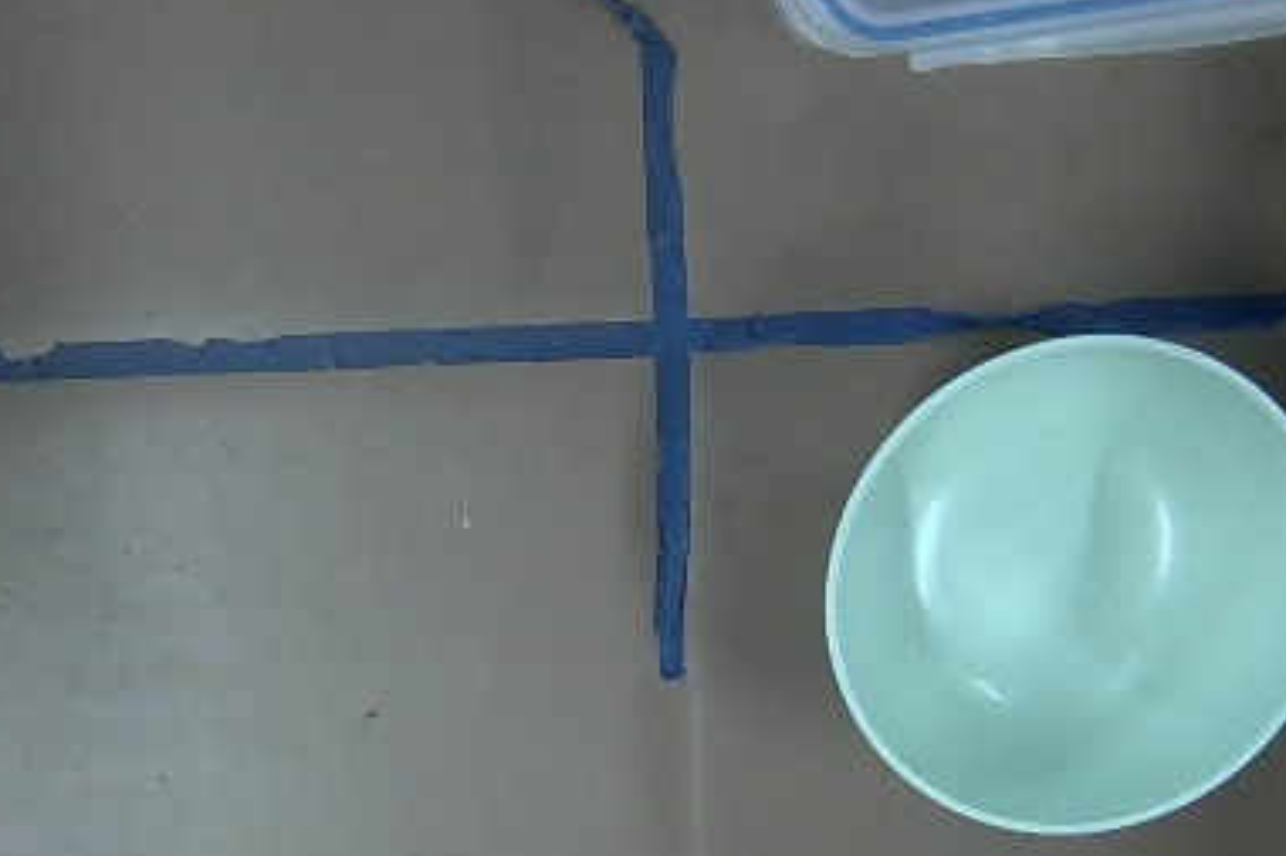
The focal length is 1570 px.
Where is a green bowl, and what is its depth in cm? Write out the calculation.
Location: (1084, 580)
Endpoints: (1082, 340), (1082, 830)
Apparent span = 830 - 340 = 490 px
Physical span ≈ 13.0 cm
Depth = focal length × physical span / apparent span = 1570 × 13.0 / 490 = 41.7 cm
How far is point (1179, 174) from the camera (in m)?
0.428
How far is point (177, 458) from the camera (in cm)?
44.6
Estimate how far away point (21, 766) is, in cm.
47.2
